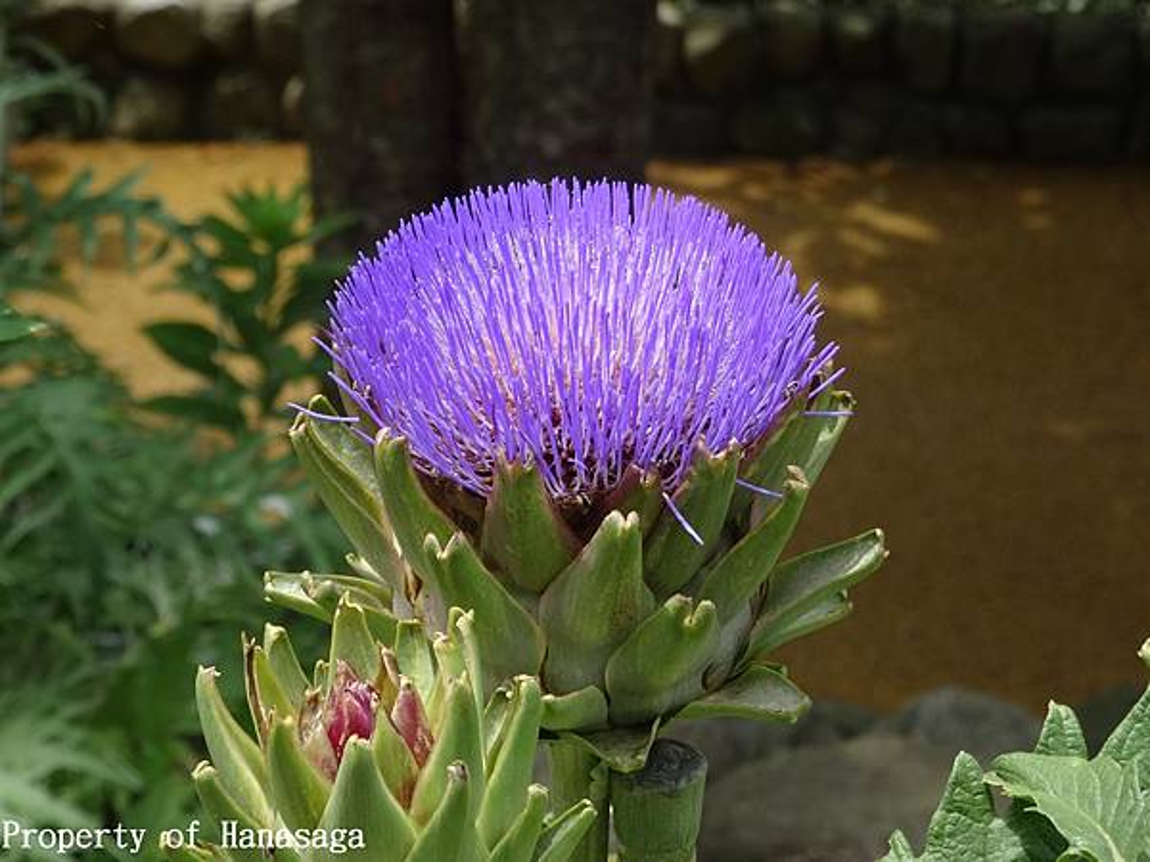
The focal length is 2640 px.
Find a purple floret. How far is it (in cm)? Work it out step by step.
Pixel: (572, 334)
Opposite edges: (330, 341), (832, 345)
Apparent size = √((832 - 330)² + (345 - 341)²) = 502 px
Real size ≈ 12.5 cm
Distance from the camera = focal length × real size / apparent size = 2640 × 12.5 / 502 = 65.7 cm
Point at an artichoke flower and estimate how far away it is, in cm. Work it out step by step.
Pixel: (583, 451)
Opposite edges: (399, 232), (796, 715)
Apparent size = √((796 - 399)² + (715 - 232)²) = 625 px
Real size ≈ 15.5 cm
Distance from the camera = focal length × real size / apparent size = 2640 × 15.5 / 625 = 65.5 cm
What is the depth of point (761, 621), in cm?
67.5
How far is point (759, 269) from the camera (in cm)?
66.4
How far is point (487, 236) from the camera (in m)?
0.670
